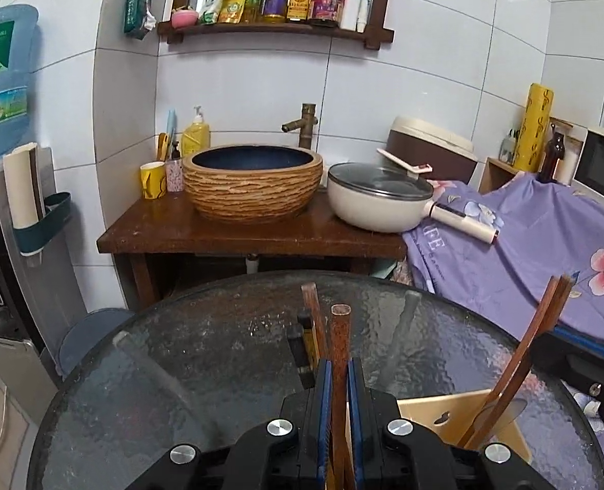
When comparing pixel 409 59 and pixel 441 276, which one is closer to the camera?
pixel 441 276

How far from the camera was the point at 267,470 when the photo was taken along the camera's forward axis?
0.059 metres

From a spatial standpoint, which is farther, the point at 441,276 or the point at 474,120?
the point at 474,120

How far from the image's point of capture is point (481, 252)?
27.36 inches

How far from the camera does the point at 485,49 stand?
0.893m

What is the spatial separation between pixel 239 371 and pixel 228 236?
397 mm

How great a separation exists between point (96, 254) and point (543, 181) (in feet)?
4.658

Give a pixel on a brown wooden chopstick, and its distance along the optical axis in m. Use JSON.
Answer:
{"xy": [340, 341], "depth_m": 0.116}

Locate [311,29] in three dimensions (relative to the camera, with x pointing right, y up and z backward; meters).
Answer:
(0.007, 0.680, -0.821)

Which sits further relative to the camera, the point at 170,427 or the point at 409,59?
the point at 409,59

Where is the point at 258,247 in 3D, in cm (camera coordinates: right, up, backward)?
(-10.2, -0.4, -72.8)

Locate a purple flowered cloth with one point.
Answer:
(572, 270)

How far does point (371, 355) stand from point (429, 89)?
997 mm

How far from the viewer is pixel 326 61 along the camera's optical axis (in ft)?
3.100

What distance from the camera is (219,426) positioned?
31.0cm

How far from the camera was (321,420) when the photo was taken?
0.263 ft

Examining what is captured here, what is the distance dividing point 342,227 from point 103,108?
723 millimetres

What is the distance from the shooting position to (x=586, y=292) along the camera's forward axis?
1.759 feet

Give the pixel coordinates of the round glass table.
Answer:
(188, 392)

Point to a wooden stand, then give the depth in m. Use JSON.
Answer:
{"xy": [249, 239], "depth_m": 0.720}

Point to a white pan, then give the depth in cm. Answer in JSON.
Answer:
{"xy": [378, 198], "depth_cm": 70.7}

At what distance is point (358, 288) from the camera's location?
0.574 metres

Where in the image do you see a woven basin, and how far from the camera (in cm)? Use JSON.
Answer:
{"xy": [252, 183], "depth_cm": 69.4}
